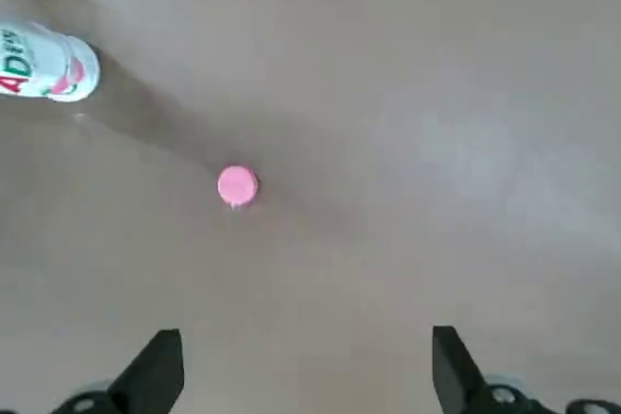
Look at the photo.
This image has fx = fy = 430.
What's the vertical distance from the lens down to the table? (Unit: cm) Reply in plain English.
The camera is 43.4 centimetres above the table.
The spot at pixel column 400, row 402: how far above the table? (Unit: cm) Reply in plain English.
Relative to the table, the height of the spot at pixel column 400, row 402 is 0.0 centimetres.
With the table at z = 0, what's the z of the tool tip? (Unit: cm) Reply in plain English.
The tool tip's height over the table is 28.6 centimetres.
